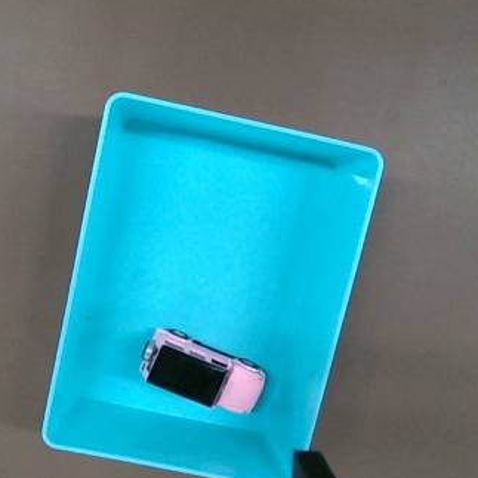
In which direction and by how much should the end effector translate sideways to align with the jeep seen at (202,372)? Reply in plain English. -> 0.049m right, roughly.
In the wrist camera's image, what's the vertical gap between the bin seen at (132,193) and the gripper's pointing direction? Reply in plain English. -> Estimate: 0.072m up.
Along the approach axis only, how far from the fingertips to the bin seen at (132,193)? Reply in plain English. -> 0.426m.
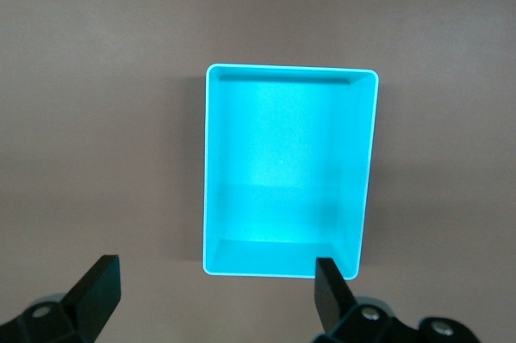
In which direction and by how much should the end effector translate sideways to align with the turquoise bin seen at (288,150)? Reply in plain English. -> 0.093m right, roughly.
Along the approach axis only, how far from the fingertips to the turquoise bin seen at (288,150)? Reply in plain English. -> 0.410m.
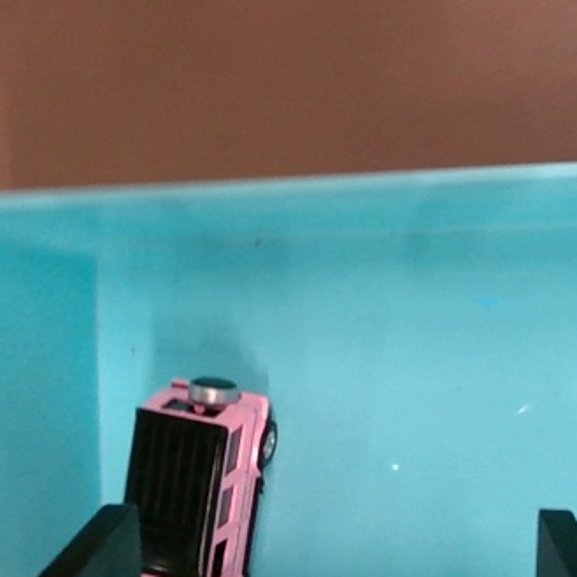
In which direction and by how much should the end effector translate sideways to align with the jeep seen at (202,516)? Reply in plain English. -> 0.063m left, roughly.
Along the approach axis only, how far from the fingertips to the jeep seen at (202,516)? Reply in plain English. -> 0.103m.
